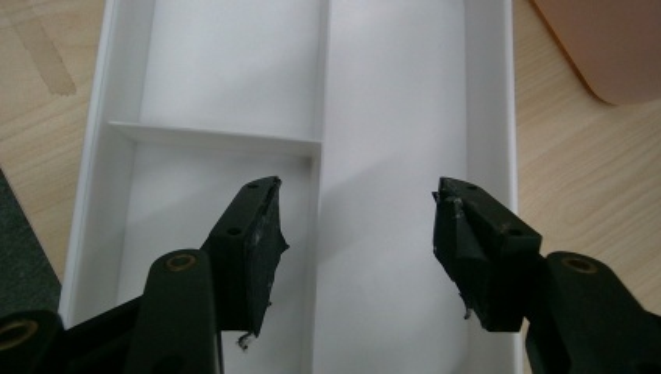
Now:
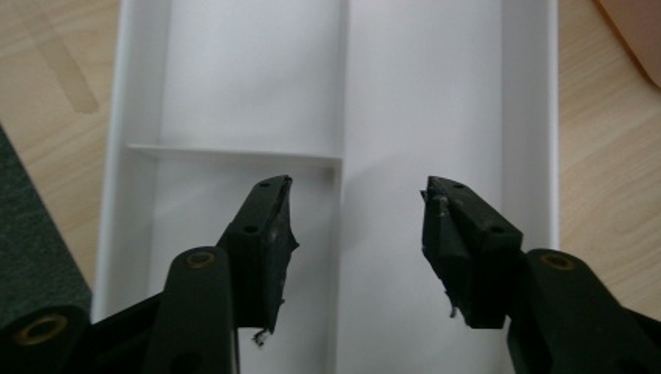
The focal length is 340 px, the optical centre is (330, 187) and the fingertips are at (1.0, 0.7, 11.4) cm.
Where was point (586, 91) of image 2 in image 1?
[538, 97]
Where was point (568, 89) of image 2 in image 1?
[523, 94]
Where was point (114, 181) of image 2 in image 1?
[92, 158]
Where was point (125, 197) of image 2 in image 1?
[103, 175]
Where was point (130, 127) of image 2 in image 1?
[111, 105]
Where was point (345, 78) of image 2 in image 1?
[325, 73]
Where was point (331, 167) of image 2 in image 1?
[310, 156]
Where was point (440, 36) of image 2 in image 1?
[412, 43]
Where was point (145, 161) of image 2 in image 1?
[124, 142]
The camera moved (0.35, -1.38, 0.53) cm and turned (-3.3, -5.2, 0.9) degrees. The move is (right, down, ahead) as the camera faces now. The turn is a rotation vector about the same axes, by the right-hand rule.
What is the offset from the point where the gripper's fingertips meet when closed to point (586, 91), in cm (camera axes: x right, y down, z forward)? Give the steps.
In image 1: (538, 97)
Lens distortion: small
Corrected for the turn = (538, 97) rotated by (3.3, 5.2, -0.9) degrees = (586, 65)
Disparity in y = 65 - 91 = -26 px
Pixels from centre = 65 - 187 = -122 px
Depth = (focal length * move down - pixels from centre * move ahead) / disparity = (340 * (-1.38) - (-122) * 0.53) / (-26) = (-469.2 - (-64.66)) / (-26) = -404.54 / (-26) = 15.6 cm
Right of the camera = (x - centre x) * depth / focal length = (586 - 330) * 15.6 / 340 = 11.7 cm
Down from the camera = (y - centre y) * depth / focal length = (91 - 187) * 15.6 / 340 = -4.4 cm
Offset = (right, down, depth) - fingertips = (11.7, -4.4, 15.6) - (1.0, 0.7, 11.4) = (10.7, -5.1, 4.2) cm
Is that point where the fingertips would close? no
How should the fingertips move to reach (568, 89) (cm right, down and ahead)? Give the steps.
In image 1: (523, 94)
Lens distortion: small
Corrected for the turn = (523, 94) rotated by (3.3, 5.2, -0.9) degrees = (569, 63)
Disparity in y = 63 - 89 = -26 px
Pixels from centre = 63 - 187 = -124 px
Depth = (focal length * move down - pixels from centre * move ahead) / disparity = (340 * (-1.38) - (-124) * 0.53) / (-26) = (-469.2 - (-65.72)) / (-26) = -403.48 / (-26) = 15.5 cm
Right of the camera: about 11.0 cm
Down from the camera: about -4.5 cm
Offset = (right, down, depth) - fingertips = (11.0, -4.5, 15.5) - (1.0, 0.7, 11.4) = (10.0, -5.2, 4.1) cm
Is that point where the fingertips would close? no
